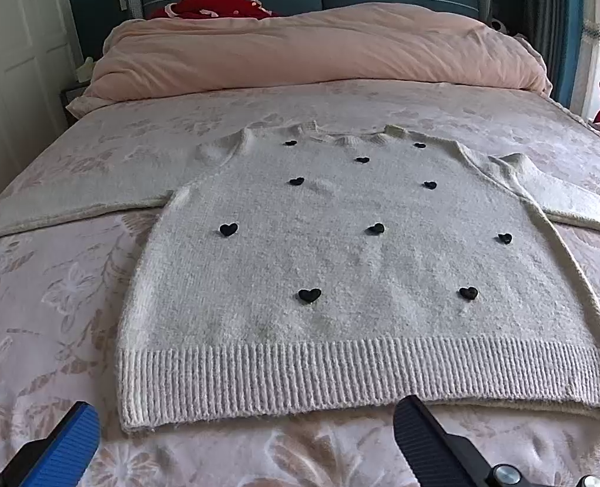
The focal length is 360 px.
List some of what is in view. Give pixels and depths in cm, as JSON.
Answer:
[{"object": "ribbed hem", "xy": [363, 378], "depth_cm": 25.3}, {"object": "pink duvet", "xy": [322, 49], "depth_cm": 97.5}, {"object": "sweater", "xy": [334, 266], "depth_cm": 35.8}]

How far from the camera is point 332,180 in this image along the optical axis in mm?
504

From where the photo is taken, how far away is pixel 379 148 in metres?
0.599

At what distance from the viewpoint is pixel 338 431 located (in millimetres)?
227

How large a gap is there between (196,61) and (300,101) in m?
0.348

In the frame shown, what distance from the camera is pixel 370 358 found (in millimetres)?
268

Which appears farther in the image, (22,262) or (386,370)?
(22,262)

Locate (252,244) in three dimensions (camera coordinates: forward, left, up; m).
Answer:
(0.386, 0.050, -0.001)

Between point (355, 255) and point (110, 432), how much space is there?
28.1 cm

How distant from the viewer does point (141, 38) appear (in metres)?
1.016

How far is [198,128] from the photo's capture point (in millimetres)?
694

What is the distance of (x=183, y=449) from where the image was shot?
211mm

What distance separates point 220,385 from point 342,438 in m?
0.099

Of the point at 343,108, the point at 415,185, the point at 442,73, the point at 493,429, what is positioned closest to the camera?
the point at 493,429

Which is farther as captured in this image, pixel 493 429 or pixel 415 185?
pixel 415 185

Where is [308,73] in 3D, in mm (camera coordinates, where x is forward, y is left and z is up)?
(984, -39, 499)

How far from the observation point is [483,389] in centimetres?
24.1

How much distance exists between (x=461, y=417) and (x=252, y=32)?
1099mm
